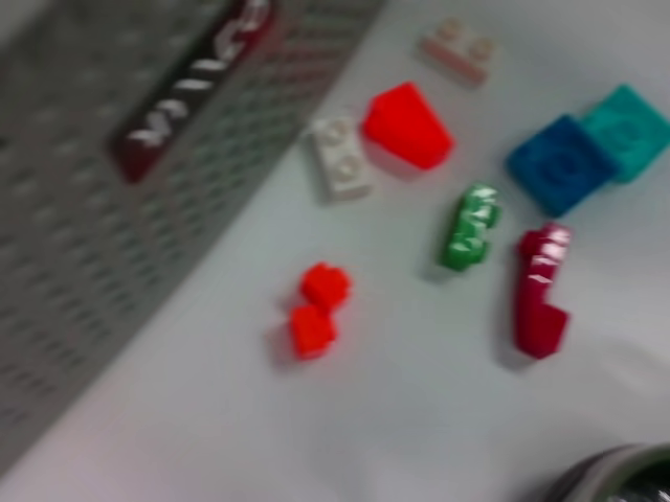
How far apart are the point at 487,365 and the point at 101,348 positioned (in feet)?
0.433

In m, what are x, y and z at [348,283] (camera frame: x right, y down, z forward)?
(0.007, 0.010, 0.223)

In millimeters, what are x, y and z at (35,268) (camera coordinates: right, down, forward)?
(-58, 3, 128)

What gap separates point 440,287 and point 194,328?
92 mm

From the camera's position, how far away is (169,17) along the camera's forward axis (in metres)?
0.115

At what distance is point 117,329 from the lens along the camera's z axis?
0.190m

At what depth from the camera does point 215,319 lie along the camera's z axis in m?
0.227

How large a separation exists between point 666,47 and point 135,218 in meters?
0.257

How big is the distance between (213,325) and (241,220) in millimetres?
42

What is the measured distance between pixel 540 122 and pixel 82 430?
21.2 centimetres

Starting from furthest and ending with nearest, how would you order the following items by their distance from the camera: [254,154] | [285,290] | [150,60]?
[285,290]
[254,154]
[150,60]

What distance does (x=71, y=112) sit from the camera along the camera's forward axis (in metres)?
0.107

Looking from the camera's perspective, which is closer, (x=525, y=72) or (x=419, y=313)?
(x=419, y=313)

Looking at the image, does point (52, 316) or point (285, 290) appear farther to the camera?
point (285, 290)

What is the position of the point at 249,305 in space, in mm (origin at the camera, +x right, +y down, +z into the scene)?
(-28, 18, 230)

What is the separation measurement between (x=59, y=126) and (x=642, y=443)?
0.695 feet

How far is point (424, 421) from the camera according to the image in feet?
0.728

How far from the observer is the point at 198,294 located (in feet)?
0.752

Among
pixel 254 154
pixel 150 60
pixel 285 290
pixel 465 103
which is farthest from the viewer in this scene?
pixel 465 103

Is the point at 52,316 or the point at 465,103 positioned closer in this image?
the point at 52,316

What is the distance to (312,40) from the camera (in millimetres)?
192

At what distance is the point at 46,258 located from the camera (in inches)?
5.10

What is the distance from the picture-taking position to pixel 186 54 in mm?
128
